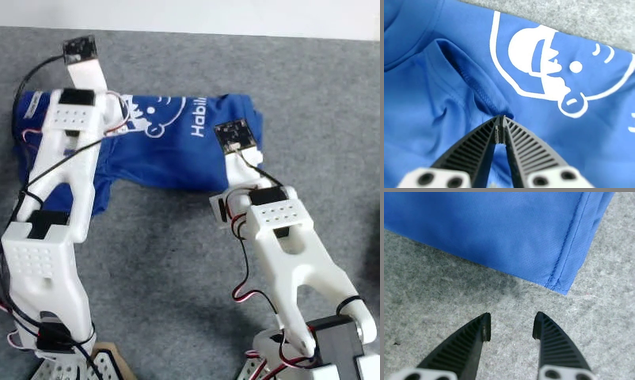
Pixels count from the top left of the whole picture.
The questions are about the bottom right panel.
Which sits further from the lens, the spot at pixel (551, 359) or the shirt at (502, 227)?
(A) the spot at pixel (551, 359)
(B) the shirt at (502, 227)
(B)
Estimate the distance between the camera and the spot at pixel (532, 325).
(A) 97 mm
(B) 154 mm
(B)
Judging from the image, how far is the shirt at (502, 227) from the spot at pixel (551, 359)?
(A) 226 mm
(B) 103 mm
(B)
